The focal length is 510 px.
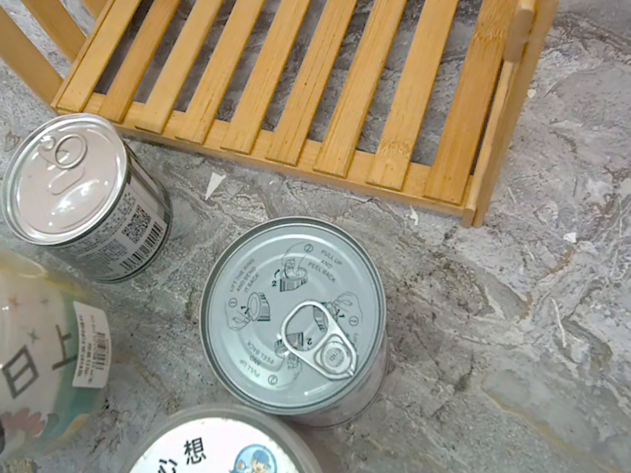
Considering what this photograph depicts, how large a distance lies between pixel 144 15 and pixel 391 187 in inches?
9.10

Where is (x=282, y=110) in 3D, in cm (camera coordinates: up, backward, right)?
(7.6, -33.3, -2.4)

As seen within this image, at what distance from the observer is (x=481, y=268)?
0.279 metres

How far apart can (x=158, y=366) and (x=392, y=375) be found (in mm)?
133

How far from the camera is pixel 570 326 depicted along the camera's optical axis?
0.861 feet

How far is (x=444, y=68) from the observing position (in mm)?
325

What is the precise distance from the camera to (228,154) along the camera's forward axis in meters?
0.312

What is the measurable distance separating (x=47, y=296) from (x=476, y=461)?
0.207m

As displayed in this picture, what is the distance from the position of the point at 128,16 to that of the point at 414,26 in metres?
0.199

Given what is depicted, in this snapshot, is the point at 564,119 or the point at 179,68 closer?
the point at 564,119

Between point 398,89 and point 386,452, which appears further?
point 398,89

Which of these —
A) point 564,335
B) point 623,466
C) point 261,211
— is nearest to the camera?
point 623,466

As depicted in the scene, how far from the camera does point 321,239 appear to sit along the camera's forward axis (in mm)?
211

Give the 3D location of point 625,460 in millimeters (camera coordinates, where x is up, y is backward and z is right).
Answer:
(-95, -238, 140)

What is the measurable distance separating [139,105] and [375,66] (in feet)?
0.508

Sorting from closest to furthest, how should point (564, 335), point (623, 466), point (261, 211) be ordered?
point (623, 466), point (564, 335), point (261, 211)

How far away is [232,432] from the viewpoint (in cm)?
18.1

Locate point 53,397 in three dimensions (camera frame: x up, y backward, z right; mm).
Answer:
(-61, -197, -107)

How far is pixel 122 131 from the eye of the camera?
33.6cm

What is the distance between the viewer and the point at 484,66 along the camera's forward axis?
0.299 meters

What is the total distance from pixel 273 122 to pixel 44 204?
14.4cm

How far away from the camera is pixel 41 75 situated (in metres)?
0.332

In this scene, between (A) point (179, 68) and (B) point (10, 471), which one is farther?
(A) point (179, 68)
